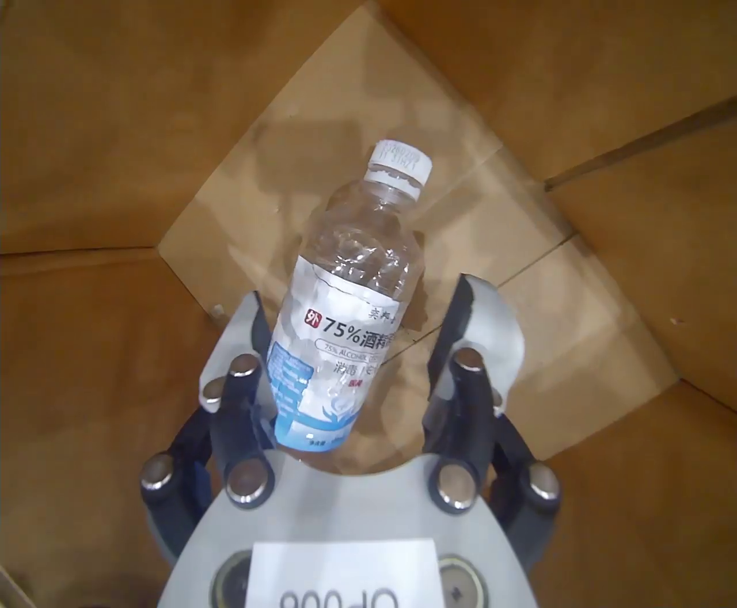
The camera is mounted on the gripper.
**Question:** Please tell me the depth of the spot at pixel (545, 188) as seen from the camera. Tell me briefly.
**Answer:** 6 inches, roughly.

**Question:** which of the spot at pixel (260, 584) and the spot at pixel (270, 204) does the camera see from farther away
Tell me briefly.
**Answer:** That's the spot at pixel (270, 204).

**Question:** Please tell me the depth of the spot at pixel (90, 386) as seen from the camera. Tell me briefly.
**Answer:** Looks like 5 inches.

